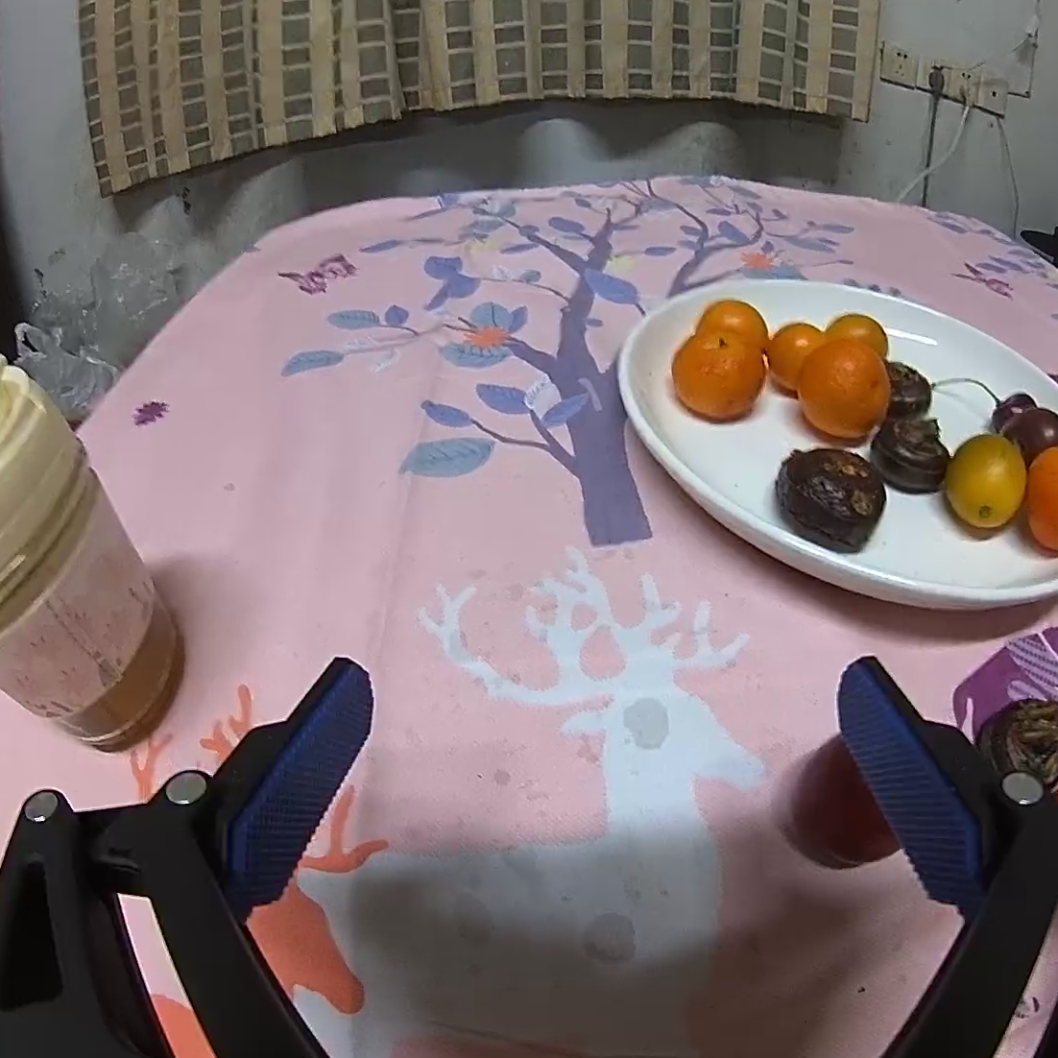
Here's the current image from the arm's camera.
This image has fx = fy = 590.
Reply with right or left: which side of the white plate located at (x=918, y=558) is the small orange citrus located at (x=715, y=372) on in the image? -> left
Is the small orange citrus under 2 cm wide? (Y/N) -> N.
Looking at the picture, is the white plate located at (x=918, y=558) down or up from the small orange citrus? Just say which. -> down
